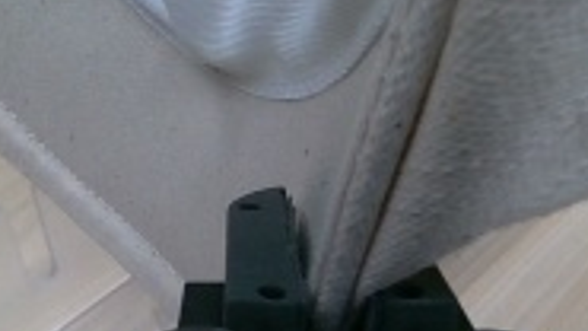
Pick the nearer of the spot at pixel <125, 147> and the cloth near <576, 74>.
the cloth near <576, 74>
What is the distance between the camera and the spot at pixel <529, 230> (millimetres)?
286 millimetres
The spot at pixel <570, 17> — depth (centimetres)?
7.3 centimetres
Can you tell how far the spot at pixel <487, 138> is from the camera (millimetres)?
79 millimetres
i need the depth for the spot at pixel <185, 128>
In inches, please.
6.3 inches
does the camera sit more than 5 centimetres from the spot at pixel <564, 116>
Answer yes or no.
yes
